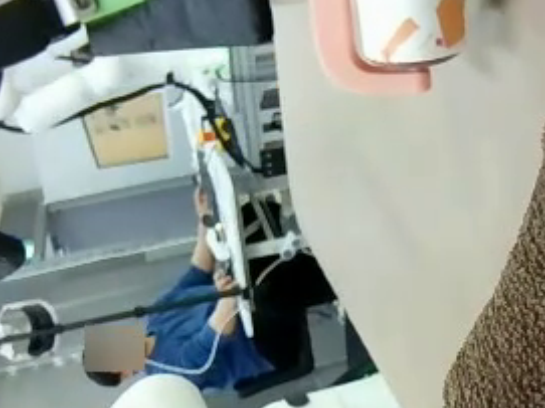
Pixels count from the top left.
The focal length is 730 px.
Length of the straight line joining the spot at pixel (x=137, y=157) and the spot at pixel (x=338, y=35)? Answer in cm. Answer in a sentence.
From the spot at pixel (x=137, y=157) to the spot at pixel (x=338, y=35) it is 288.2 centimetres.

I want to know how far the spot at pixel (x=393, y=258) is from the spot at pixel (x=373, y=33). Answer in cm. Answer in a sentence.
The distance separating the spot at pixel (x=393, y=258) and the spot at pixel (x=373, y=33) is roughly 25.1 centimetres.

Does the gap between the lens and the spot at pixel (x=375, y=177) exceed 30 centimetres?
Yes.

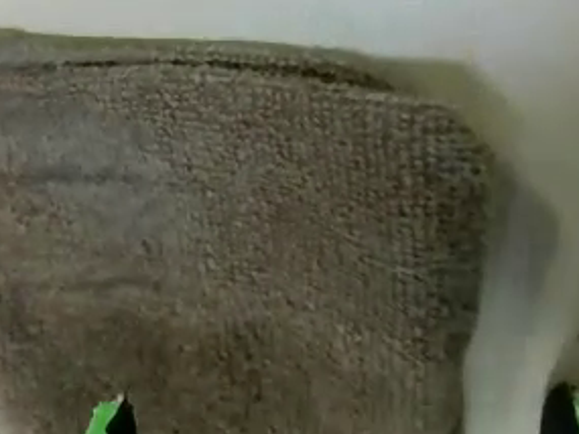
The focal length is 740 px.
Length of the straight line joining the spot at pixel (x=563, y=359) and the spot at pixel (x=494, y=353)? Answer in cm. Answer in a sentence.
From the spot at pixel (x=563, y=359) to the spot at pixel (x=494, y=353) it is 1.4 centimetres.

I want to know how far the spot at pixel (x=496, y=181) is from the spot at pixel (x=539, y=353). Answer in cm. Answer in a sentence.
The distance separating the spot at pixel (x=496, y=181) and the spot at pixel (x=539, y=353) is roughly 3.6 centimetres.

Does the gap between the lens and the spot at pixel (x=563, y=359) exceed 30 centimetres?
No.

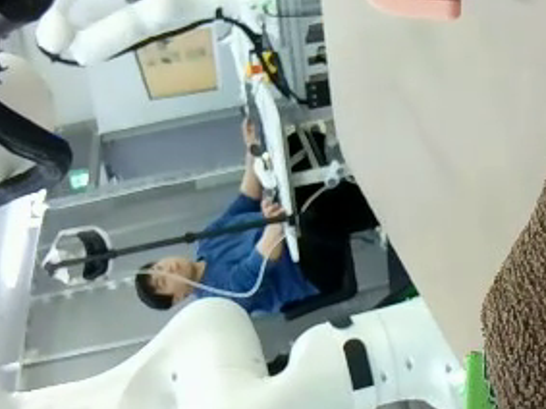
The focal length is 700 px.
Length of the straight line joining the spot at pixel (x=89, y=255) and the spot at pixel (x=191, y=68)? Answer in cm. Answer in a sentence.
From the spot at pixel (x=89, y=255) to the spot at pixel (x=191, y=68) it is 111.9 centimetres.

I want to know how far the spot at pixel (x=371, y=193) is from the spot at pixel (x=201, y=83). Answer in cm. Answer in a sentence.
The distance separating the spot at pixel (x=371, y=193) and the spot at pixel (x=201, y=83) is roughly 247.0 centimetres.

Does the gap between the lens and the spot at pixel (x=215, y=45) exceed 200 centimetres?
Yes.

